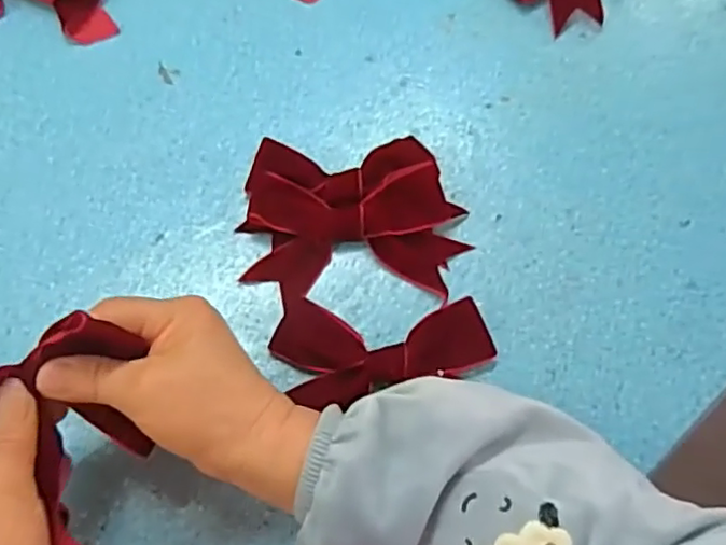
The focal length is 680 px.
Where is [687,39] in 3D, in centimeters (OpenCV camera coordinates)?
(25.3, -18.2, 52.3)

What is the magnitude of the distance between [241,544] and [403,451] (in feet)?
0.40

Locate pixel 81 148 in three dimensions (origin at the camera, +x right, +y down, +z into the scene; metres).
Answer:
(-0.198, -0.087, 0.470)

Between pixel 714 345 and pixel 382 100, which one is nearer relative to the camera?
pixel 714 345

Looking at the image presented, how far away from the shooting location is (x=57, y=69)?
0.50 metres

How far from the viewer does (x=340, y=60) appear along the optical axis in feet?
1.67

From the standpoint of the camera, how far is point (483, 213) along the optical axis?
458 millimetres

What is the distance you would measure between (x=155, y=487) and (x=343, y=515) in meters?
0.13

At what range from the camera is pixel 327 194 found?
0.45m

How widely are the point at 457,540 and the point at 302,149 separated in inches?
10.91

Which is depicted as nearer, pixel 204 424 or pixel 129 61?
pixel 204 424

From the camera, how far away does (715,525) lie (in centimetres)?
30.8

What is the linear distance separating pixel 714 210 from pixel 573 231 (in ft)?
0.33

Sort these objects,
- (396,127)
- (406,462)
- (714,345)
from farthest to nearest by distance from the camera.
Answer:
(396,127)
(714,345)
(406,462)

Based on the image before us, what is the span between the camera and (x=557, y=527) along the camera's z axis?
1.006ft

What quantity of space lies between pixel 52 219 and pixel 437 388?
281 millimetres

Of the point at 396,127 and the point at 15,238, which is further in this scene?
the point at 396,127

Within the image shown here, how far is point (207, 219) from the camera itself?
450mm

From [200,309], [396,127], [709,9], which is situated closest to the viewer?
[200,309]

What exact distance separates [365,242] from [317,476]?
17.3cm

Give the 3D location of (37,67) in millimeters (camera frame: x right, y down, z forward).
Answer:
(-244, -154, 496)

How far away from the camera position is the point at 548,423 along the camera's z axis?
1.173 feet

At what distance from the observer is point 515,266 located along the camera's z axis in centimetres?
44.3
